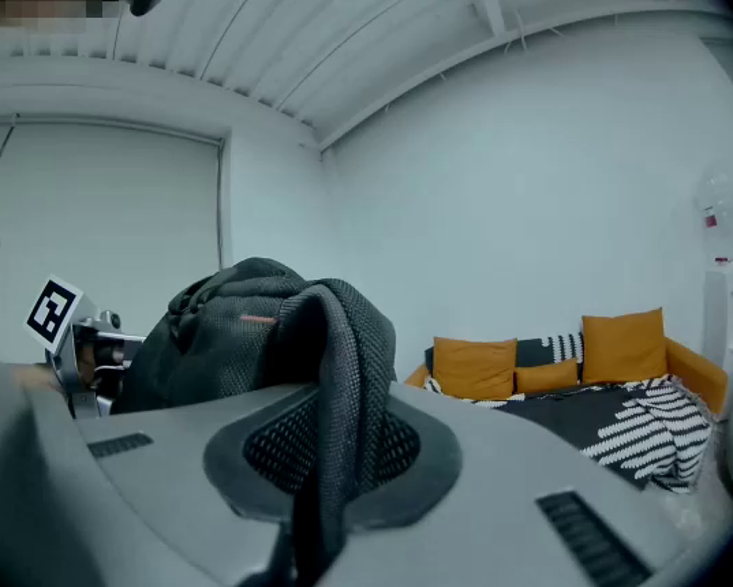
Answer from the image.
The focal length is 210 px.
- What's the z-distance of pixel (370,276) from the camera (m)?
= 1.68
- What's the z-distance of pixel (434,209) from the camera (m)?
= 1.34
- What's the z-distance of pixel (269,183) from the camera (m)?
= 1.30
- What's the z-distance of pixel (254,421) from the camera (m)?
= 0.06
- What's the z-distance of pixel (438,199) from the camera (m)?
= 1.32
- What's the z-distance of pixel (321,164) from the camera (m)?
= 1.74
- How far away does pixel (489,261) sit from the point where this was shot (m)?
= 1.21
- Give me the direct distance from pixel (321,164) to pixel (489,261). Use m.
= 1.67
